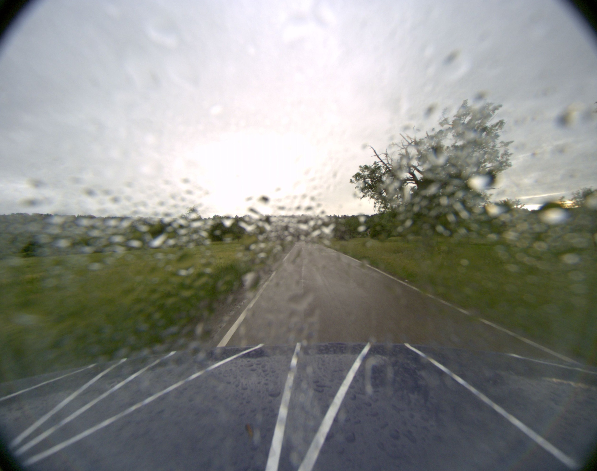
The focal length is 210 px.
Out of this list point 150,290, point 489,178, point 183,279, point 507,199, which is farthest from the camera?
point 507,199

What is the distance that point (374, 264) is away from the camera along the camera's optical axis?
10580 mm

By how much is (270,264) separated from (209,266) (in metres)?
4.93

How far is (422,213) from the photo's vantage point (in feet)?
44.3

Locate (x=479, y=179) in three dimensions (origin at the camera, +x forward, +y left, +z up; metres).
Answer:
(13.97, -12.00, 3.90)

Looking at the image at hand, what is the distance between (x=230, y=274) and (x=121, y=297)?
3.45m

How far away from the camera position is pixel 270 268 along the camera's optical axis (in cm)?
1118

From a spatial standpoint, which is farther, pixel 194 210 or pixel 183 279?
pixel 194 210

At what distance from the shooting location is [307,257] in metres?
14.8

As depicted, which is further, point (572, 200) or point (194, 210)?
point (194, 210)

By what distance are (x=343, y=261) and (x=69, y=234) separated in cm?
5310

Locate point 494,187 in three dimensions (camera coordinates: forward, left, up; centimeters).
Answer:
(1200, -1113, 287)

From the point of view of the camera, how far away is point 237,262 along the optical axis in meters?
8.45

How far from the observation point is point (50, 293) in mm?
6024

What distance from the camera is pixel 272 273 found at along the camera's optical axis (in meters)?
9.97

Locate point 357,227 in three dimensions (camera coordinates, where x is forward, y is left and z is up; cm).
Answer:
(5694, -1564, 289)

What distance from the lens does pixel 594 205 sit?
13.0m

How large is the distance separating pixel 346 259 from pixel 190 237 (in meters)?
49.3

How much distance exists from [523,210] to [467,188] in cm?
7267

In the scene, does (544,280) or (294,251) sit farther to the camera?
(294,251)

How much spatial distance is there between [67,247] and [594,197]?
2608 inches

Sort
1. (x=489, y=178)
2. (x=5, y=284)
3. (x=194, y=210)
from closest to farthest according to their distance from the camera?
(x=5, y=284)
(x=489, y=178)
(x=194, y=210)

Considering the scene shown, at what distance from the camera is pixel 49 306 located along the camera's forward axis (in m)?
3.94
